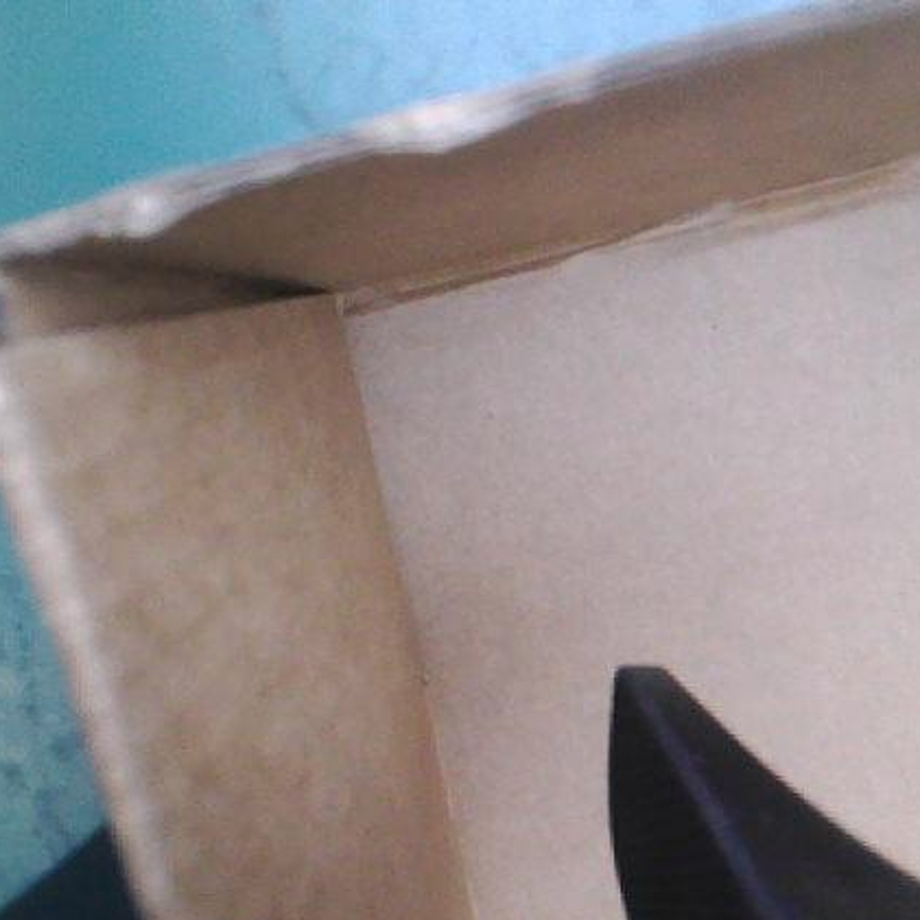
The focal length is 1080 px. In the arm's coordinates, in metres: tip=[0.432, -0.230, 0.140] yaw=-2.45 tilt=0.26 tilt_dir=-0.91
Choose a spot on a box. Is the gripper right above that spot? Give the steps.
Box: pixel (794, 394)
Where the gripper would land: (440, 618)
Error right in the picture ≈ 0.058 m
Error up in the picture ≈ 0.037 m
Picture right, in the arm's axes = (cos(yaw), sin(yaw)) = (cos(-2.45), sin(-2.45)) = (-0.770, -0.638)
Picture up, in the arm's axes = (-sin(yaw), cos(yaw)) = (0.638, -0.770)
Move = error right * picture right + error up * picture up = 0.058 * (-0.770, -0.638) + 0.037 * (0.638, -0.770) = (-0.021, -0.065) m
Goal = tip + move = (0.432, -0.230) + (-0.021, -0.065) = (0.411, -0.295) m
Length of the move = sqrt((-0.021)^2 + (-0.065)^2) = 0.068 m
Lined up (within 0.02 m)? 0.068 >= 0.02, so no
